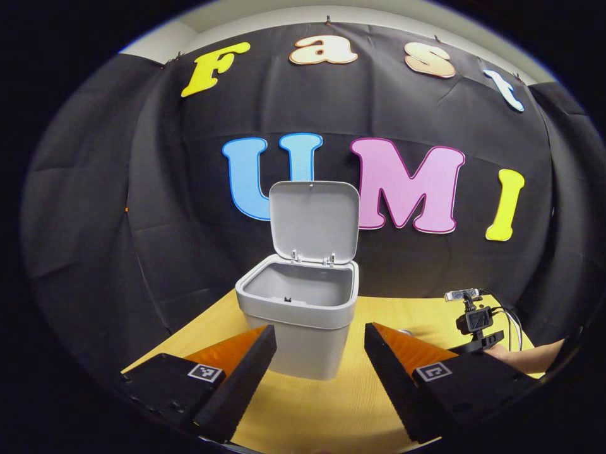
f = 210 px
camera to the point at <390, 282> distance pls
Use inches.
Answer:
About 26.8 in.
How far from the point at <457, 185> is the point at <219, 308>? Use inches.
Answer:
About 37.3 in.
I want the depth gap: how far behind the point at <457, 185> is the point at <198, 151>? Use inches.
Answer:
About 6.4 in.
Depth estimate for the point at <219, 308>, please. Use inches.
Answer:
About 25.6 in.
